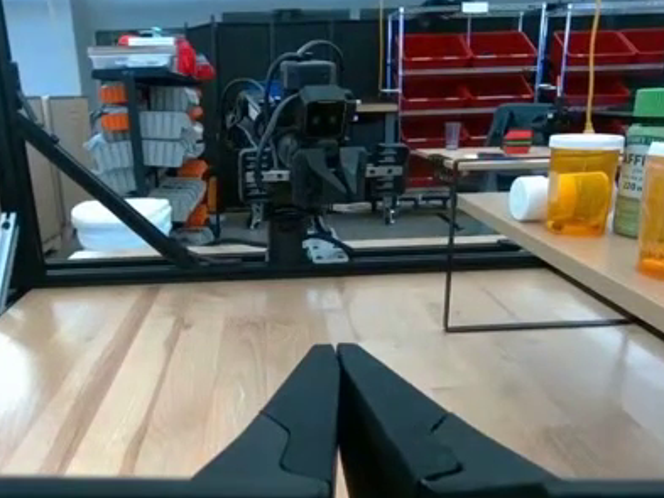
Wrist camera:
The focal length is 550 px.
checking depth order, the surface at (656, 314) or the surface at (315, 139) nearer the camera?
Options: the surface at (315, 139) | the surface at (656, 314)
Answer: the surface at (656, 314)
The surface at (507, 380) or the surface at (174, 215), which one's closer?
Options: the surface at (174, 215) | the surface at (507, 380)
Answer: the surface at (507, 380)
Is the surface at (235, 264) farther from the camera than the surface at (110, 135)?
Options: No | Yes
Answer: No
Find the distance between the surface at (271, 2) and the camera.
Options: 59 cm | 411 cm | 113 cm | 215 cm
Answer: 411 cm
